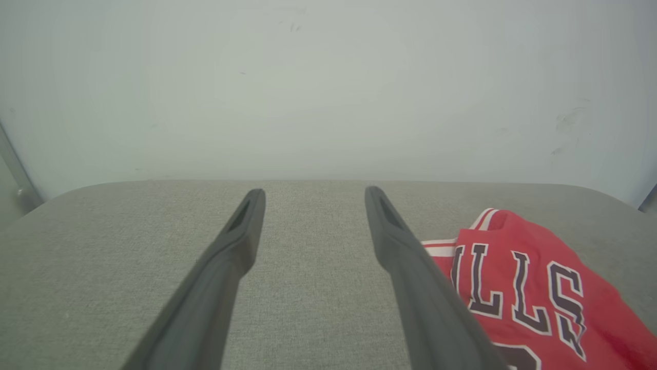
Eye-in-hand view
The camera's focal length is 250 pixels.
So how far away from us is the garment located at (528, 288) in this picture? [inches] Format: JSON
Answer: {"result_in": 7.6}
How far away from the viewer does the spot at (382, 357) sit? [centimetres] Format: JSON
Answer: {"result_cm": 19.8}
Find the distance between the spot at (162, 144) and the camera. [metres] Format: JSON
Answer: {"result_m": 0.579}
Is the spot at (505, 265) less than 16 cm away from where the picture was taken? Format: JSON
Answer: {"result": false}
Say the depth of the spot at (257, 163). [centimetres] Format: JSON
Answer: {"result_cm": 62.3}
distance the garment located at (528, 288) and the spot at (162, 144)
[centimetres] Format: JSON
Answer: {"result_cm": 68.7}
